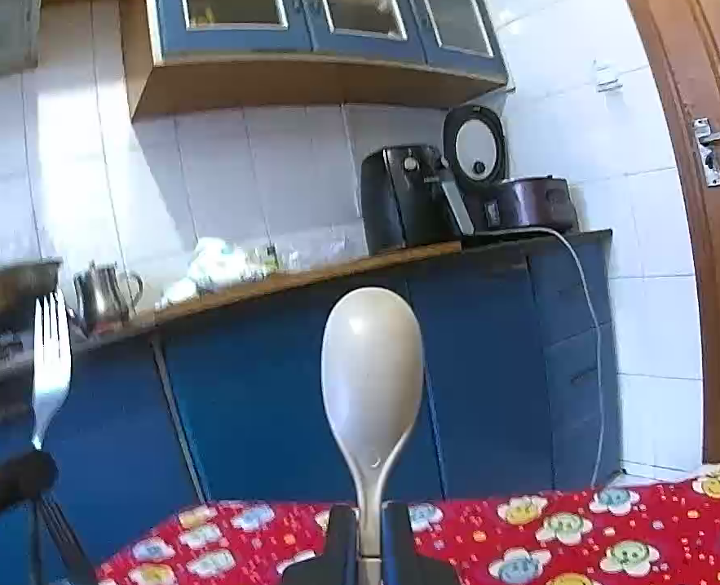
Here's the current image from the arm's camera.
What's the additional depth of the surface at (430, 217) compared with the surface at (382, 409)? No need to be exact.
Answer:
Approx. 1097 mm.
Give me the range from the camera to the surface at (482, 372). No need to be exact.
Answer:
Approx. 1042 mm.
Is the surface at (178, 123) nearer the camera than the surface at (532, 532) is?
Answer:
No.
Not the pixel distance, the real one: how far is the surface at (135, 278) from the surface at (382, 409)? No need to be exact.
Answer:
Approx. 1070 mm.
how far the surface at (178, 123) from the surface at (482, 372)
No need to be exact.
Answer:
Approx. 990 mm.
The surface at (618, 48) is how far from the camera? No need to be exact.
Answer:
Approx. 1187 mm.
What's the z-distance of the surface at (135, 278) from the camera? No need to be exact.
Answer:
Approx. 1061 mm.
